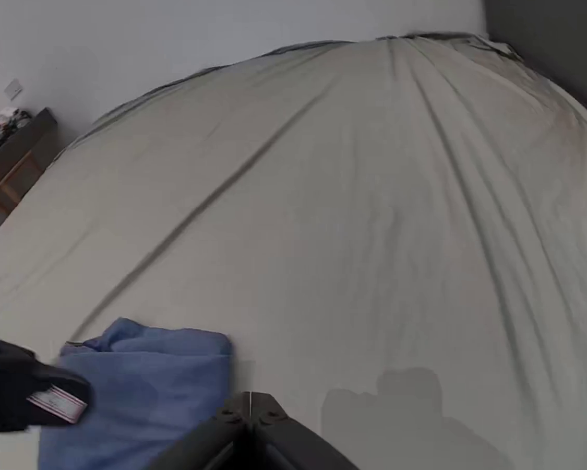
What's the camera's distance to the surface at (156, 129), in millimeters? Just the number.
805
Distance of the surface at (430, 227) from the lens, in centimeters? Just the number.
32.8
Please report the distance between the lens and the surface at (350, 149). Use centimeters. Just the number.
46.8
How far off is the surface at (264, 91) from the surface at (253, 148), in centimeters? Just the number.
33.6
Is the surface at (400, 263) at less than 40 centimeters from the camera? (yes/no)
Yes
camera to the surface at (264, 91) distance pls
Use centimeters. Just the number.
77.5
